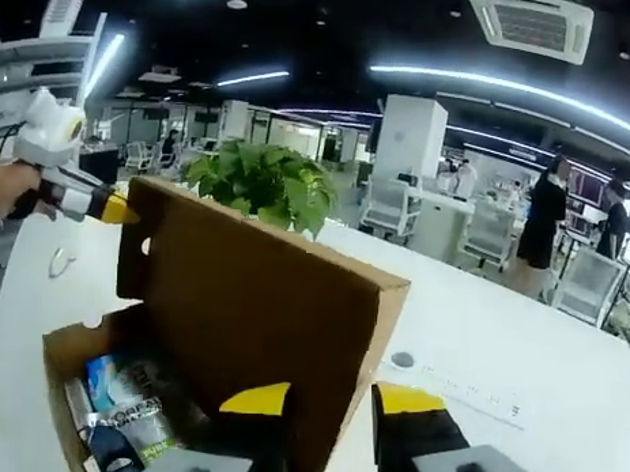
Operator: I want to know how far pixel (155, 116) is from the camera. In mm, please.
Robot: 5643 mm.
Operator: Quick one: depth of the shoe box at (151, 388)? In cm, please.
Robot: Approximately 24.0 cm.
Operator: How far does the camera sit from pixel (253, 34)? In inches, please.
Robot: It's 133.0 in away.
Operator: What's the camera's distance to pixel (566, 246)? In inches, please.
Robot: That's 85.1 in.
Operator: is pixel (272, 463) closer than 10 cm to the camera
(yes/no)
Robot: Yes
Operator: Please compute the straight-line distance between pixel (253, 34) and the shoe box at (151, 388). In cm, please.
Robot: Around 449.1 cm.
